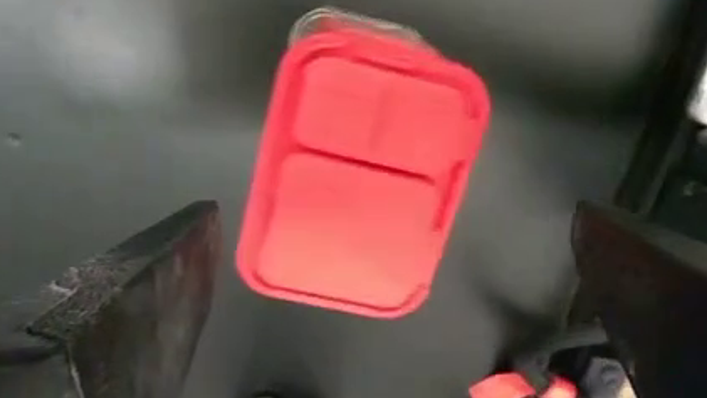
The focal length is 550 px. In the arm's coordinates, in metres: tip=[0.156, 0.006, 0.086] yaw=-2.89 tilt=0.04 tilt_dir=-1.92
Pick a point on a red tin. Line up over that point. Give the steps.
Red tin: pixel (361, 170)
Where the gripper would land: (402, 197)
Error right in the picture ≈ -0.008 m
Error up in the picture ≈ 0.007 m
Picture right, in the arm's axes = (cos(yaw), sin(yaw)) = (cos(-2.89), sin(-2.89)) = (-0.969, -0.249)
Picture up, in the arm's axes = (-sin(yaw), cos(yaw)) = (0.249, -0.969)
Move = error right × picture right + error up × picture up = -0.008 × (-0.969, -0.249) + 0.007 × (0.249, -0.969) = (0.009, -0.005) m
New position = tip + move = (0.156, 0.006) + (0.009, -0.005) = (0.165, 0.001) m
Length of the move = √(0.009² + (-0.005)²) = 0.010 m
Lined up before moving (within 0.02 m)? 0.010 < 0.02, so yes
